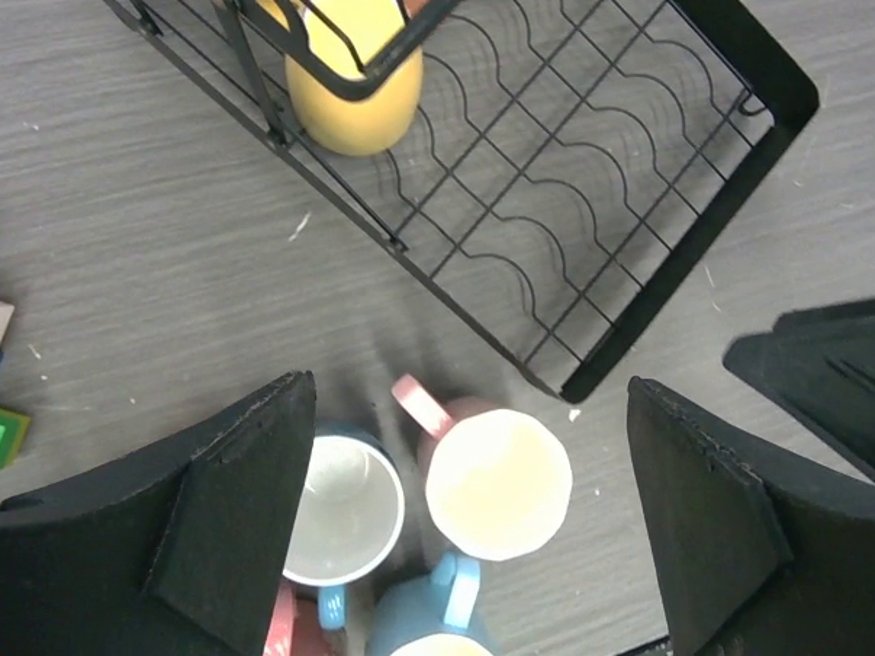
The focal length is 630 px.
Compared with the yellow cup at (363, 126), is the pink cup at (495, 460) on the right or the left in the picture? right
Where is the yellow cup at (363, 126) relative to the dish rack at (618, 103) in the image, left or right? left
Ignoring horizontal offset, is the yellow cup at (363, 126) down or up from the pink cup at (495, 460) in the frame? up
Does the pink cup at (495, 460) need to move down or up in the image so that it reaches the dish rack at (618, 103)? up
